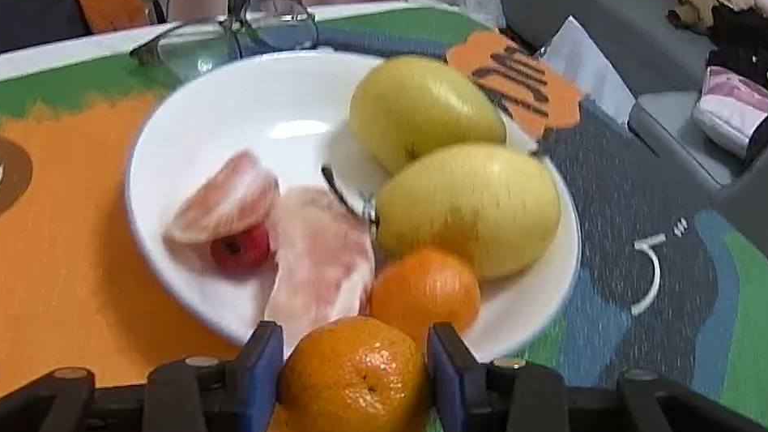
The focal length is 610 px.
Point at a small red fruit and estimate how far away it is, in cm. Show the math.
Location: (235, 254)
Edges: (215, 262), (270, 242)
Apparent size = √((270 - 215)² + (262 - 242)²) = 59 px
Physical size ≈ 2.4 cm
Depth = focal length · physical size / apparent size = 610 · 2.4 / 59 = 24.8 cm
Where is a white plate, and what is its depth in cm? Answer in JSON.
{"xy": [280, 107], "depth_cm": 31.9}
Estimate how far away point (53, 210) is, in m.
0.267
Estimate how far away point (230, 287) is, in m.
0.243
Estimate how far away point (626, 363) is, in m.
0.262
